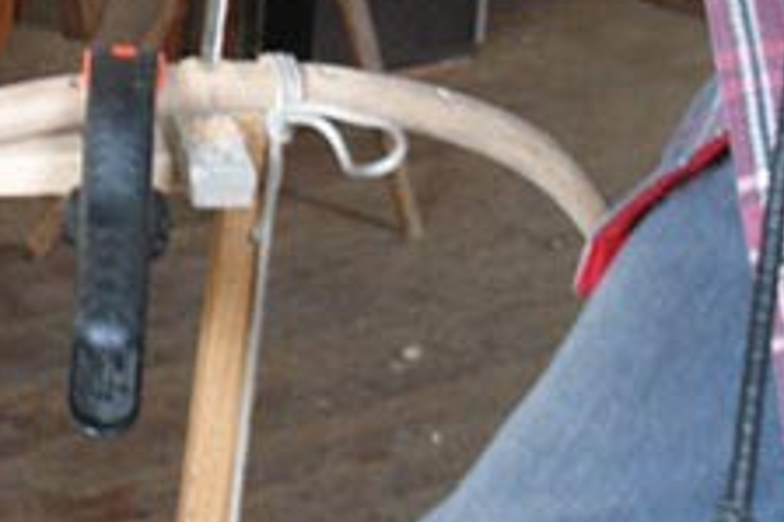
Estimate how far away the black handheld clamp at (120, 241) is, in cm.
109.3
